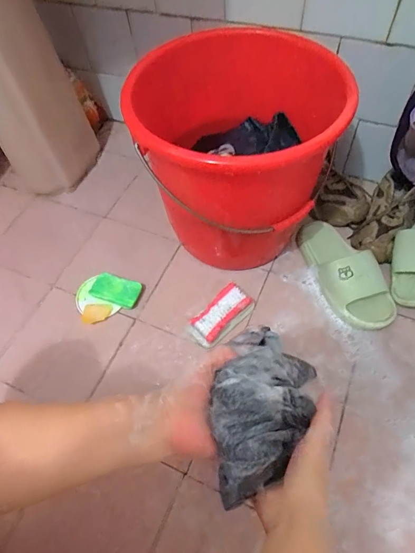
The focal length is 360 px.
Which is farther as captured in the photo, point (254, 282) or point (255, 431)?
point (254, 282)

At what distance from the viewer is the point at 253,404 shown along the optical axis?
0.333 meters

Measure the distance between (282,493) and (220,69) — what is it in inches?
27.41

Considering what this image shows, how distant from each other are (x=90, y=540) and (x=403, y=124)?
32.47 inches

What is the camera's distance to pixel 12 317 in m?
0.707

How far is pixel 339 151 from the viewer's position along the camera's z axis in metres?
0.827

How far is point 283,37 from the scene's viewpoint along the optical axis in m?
0.650

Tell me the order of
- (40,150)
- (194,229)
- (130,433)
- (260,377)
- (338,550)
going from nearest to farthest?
(130,433)
(260,377)
(338,550)
(194,229)
(40,150)

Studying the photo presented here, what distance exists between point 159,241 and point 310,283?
33.2 cm

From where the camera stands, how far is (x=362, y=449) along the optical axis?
56.0 cm

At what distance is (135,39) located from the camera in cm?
80.4

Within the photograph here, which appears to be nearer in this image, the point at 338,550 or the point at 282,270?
the point at 338,550

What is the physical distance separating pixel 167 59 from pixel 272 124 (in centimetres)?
22.3

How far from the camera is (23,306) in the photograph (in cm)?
72.2

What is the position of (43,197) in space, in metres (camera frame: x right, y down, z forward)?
(-0.398, -0.191, 0.868)

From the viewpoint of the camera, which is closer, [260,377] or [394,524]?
[260,377]

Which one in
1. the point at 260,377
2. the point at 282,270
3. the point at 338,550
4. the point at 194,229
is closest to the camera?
the point at 260,377

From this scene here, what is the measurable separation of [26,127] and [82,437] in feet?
2.676

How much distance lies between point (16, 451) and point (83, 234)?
59.0 cm

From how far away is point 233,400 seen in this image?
0.336 m

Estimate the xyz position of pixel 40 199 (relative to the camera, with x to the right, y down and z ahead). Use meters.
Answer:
(-0.405, -0.188, 0.870)

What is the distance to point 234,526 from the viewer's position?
0.513 m

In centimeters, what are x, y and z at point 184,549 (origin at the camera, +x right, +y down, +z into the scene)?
(-3.4, 39.0, 51.1)
